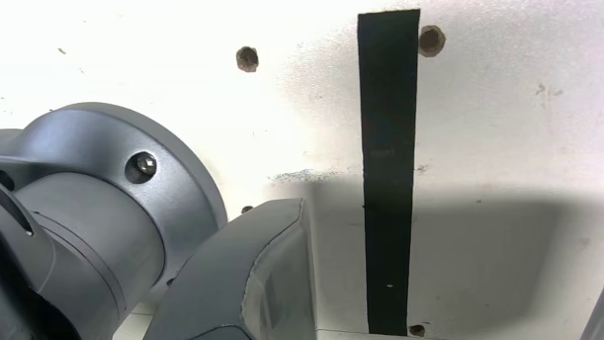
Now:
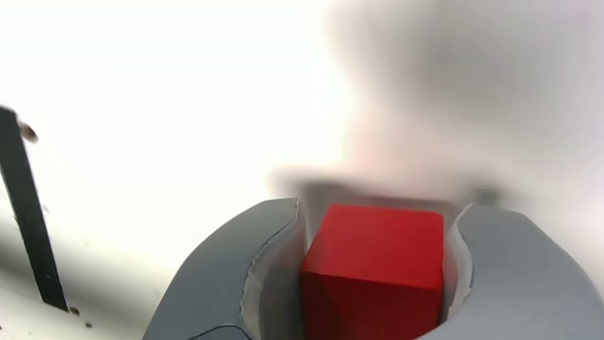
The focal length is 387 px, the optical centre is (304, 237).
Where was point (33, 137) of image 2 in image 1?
[433, 48]
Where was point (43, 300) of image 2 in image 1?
[370, 329]
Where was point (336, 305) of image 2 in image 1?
out of view
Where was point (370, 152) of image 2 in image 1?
out of view
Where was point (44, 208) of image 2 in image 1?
[420, 170]
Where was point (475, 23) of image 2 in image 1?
out of view
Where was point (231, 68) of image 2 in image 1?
out of view
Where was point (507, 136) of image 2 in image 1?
out of view
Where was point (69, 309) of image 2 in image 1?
[409, 330]
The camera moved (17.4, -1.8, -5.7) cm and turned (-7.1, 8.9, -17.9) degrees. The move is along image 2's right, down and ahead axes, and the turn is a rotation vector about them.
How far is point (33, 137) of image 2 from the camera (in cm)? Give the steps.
Match in image 1: (433, 48)
Lens distortion: small
Corrected for the turn = (433, 48) rotated by (7.1, -8.9, 17.9) degrees = (435, 39)
Disparity in x = 435 - 33 = 402 px
Pixels from centre = 435 - 304 = 131 px
Depth = (focal length * move right - pixels from centre * move ahead) / disparity = (387 * 17.4 - 131 * (-5.7)) / 402 = (6733.8 - (-746.7)) / 402 = 7480.5 / 402 = 18.6 cm
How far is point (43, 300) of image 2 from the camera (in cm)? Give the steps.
Match in image 1: (370, 329)
Lens distortion: small
Corrected for the turn = (370, 329) rotated by (7.1, -8.9, 17.9) degrees = (286, 286)
Disparity in x = 286 - 43 = 243 px
Pixels from centre = 286 - 304 = -18 px
Depth = (focal length * move right - pixels from centre * move ahead) / disparity = (387 * 17.4 - (-18) * (-5.7)) / 243 = (6733.8 - 102.6) / 243 = 6631.2 / 243 = 27.3 cm
